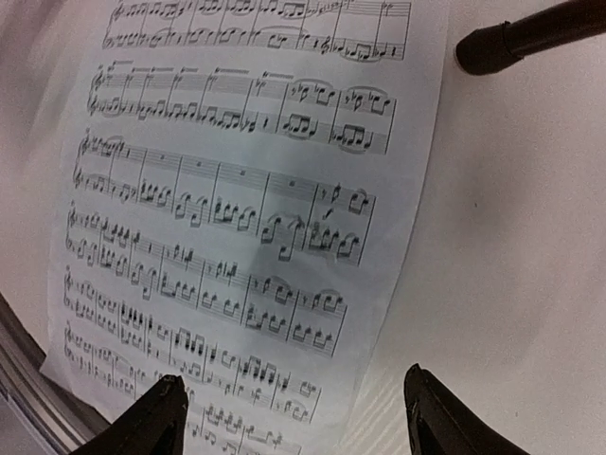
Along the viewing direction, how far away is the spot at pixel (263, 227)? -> 13.7 cm
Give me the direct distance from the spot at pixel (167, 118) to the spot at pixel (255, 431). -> 16.5 cm
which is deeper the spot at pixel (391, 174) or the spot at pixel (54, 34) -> the spot at pixel (54, 34)
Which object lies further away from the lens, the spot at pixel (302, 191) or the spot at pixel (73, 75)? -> the spot at pixel (73, 75)
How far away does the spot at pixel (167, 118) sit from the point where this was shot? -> 14.6 cm
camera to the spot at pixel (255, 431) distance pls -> 14.6 cm
